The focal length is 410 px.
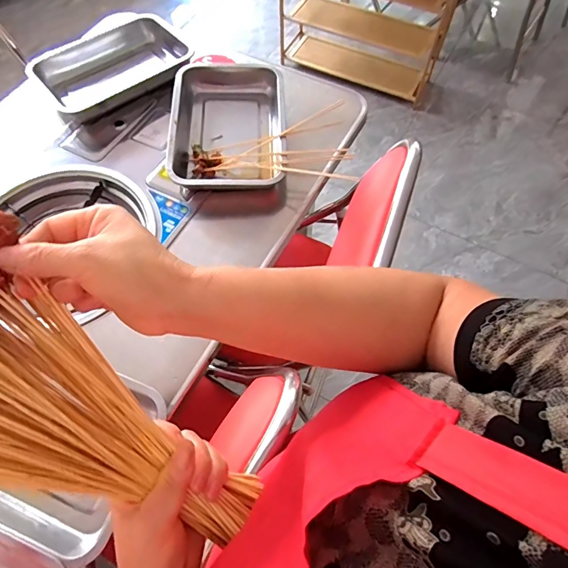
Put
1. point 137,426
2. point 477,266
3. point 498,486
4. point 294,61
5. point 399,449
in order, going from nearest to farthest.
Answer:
point 498,486, point 399,449, point 137,426, point 477,266, point 294,61

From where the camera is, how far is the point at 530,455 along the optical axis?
18.0 cm

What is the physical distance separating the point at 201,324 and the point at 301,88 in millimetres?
789

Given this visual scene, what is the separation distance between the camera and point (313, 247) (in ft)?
3.329

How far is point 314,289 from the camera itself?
0.977 feet

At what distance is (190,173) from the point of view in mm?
763

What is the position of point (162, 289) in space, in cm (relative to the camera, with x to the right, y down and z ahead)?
(-7.5, 0.3, 25.1)

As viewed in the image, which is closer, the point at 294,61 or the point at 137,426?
the point at 137,426

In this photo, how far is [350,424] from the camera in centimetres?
27.7

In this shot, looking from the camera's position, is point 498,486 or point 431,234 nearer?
point 498,486

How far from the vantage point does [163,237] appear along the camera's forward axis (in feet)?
2.360

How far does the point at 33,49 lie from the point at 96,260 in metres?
2.675

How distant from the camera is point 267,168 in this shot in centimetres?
77.6

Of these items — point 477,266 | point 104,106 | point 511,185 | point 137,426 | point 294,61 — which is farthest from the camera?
point 294,61

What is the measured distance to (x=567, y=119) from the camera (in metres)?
1.725

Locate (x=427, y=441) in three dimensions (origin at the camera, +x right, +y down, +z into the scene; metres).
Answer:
(0.078, 0.085, 0.220)

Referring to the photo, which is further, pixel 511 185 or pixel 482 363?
pixel 511 185

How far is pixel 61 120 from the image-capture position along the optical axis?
85.2 cm

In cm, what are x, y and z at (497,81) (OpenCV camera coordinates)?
(107.1, -101.5, 203.3)

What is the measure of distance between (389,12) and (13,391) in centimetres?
215.2

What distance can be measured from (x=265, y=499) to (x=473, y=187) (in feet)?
5.446

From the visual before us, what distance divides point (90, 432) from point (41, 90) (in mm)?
827

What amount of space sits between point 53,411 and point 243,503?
15.9cm
